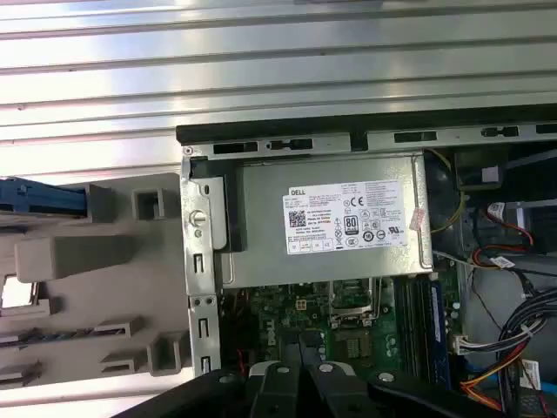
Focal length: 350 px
Which one is more distant from the lens: point (229, 403) or point (251, 105)?
=> point (251, 105)
Point (374, 104) vs point (221, 373), which is nearer the lens?
=> point (221, 373)
Estimate how far from the lens point (501, 323) is. Give it in centimeters.
=> 37.9 cm
